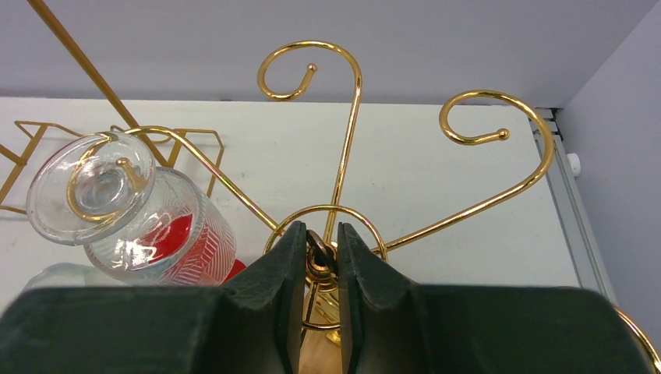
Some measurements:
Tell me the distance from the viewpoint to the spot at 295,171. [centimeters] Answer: approximately 54.9cm
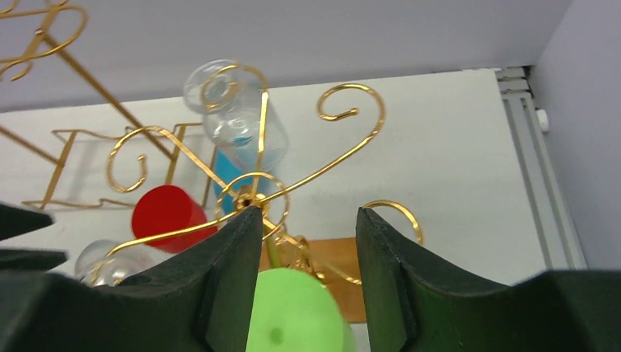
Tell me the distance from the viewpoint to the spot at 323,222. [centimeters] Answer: approximately 59.2cm
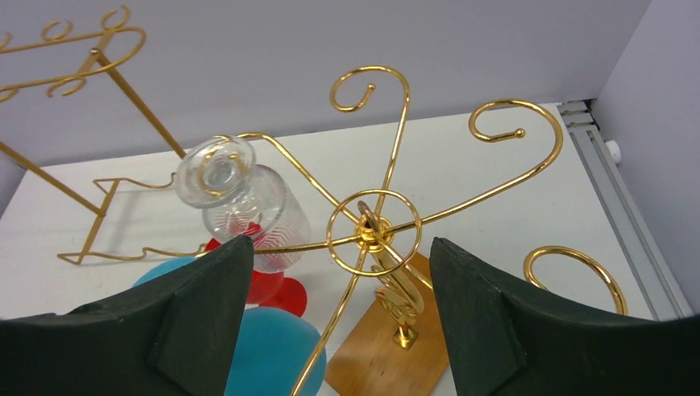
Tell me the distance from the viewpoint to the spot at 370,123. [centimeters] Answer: approximately 69.9cm
